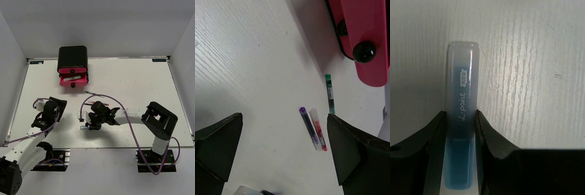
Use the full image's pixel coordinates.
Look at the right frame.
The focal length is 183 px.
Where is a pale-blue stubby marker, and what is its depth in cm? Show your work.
Position in the image: (462, 84)
Edges: (457, 189), (464, 41)
Apparent size = sqrt((464 - 457)^2 + (189 - 41)^2) = 148 px
True size ≈ 11.6 cm
Depth = focal length * true size / apparent size = 183 * 11.6 / 148 = 14.3 cm
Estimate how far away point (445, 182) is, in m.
0.147
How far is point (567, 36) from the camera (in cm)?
14.6
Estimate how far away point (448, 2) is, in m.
0.141
